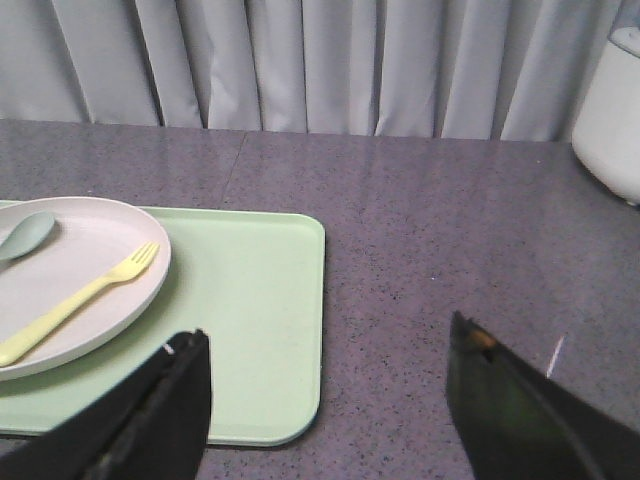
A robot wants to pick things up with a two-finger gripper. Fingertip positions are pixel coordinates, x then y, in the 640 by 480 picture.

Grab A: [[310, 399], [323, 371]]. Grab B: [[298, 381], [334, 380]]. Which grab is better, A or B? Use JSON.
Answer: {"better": "B", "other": "too_narrow"}

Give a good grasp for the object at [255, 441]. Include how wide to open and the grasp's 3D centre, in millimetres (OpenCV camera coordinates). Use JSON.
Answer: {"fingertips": [[290, 393], [340, 382]], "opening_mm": 38, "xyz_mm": [-1, 114, 353]}

